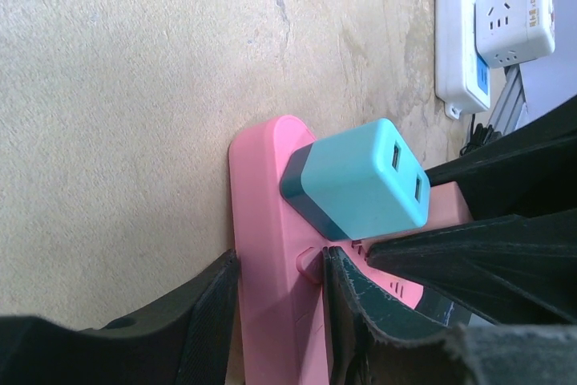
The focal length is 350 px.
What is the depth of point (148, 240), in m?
0.134
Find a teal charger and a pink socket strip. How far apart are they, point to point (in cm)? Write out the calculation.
Teal charger: pixel (356, 184), depth: about 11.8 cm
Pink socket strip: pixel (280, 244), depth: about 13.5 cm
Difference in the image plane: about 3.5 cm
Depth difference = 13.5 - 11.8 = 1.7 cm
Total distance = sqrt(difference in the image plane^2 + depth difference^2) = sqrt(3.5^2 + 1.7^2) = 3.9 cm
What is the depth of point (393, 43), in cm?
28.0
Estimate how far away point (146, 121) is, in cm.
13.5
